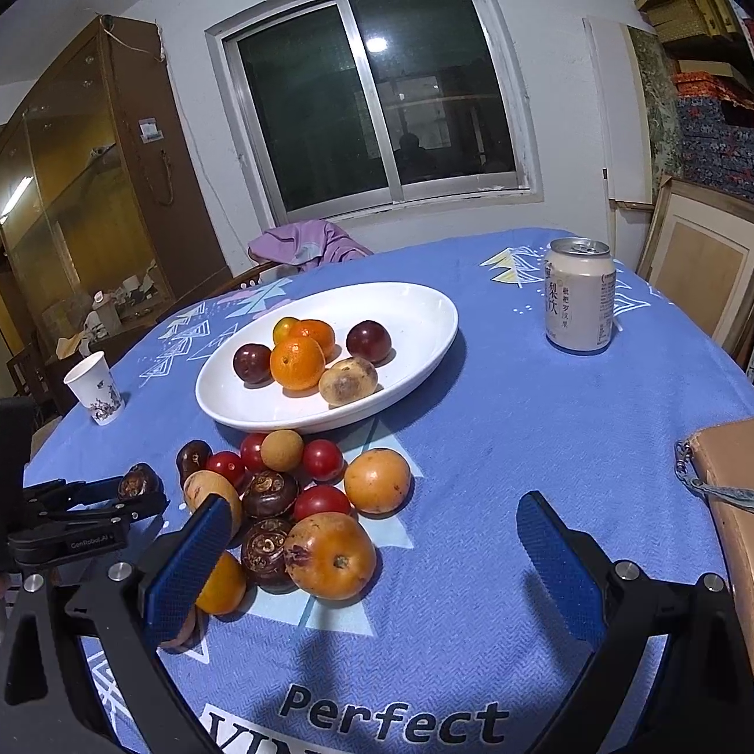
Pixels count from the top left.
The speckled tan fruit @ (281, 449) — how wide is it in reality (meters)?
0.03 m.

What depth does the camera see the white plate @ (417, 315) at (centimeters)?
37 cm.

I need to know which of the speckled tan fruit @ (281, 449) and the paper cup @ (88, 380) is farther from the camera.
The paper cup.

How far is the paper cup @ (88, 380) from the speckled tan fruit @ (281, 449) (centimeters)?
34 cm.

